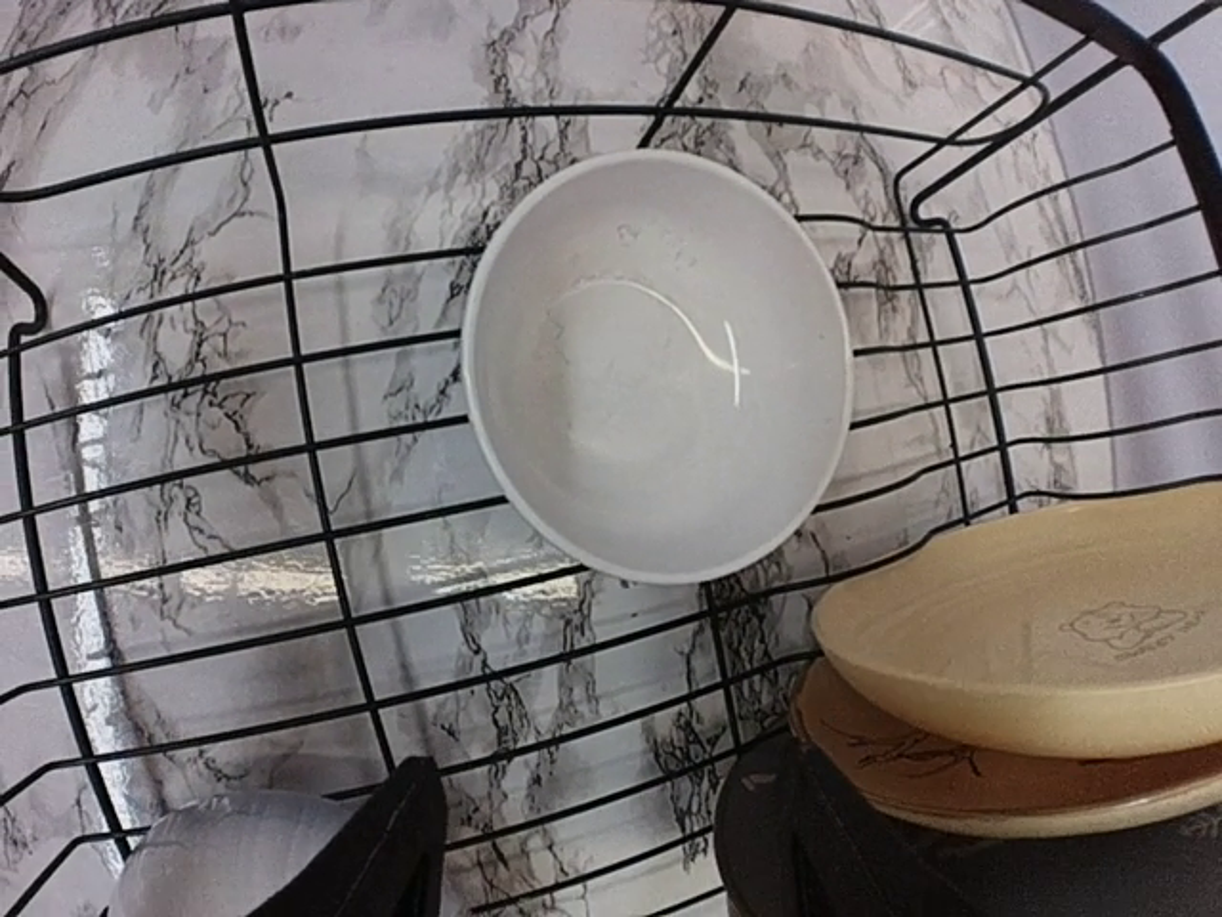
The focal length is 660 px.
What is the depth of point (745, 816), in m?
0.178
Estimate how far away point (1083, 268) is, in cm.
35.2
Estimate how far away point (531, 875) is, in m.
0.208
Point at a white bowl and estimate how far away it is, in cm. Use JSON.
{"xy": [659, 358], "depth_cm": 20.7}
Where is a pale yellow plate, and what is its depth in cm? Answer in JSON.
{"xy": [1051, 631], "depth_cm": 16.3}
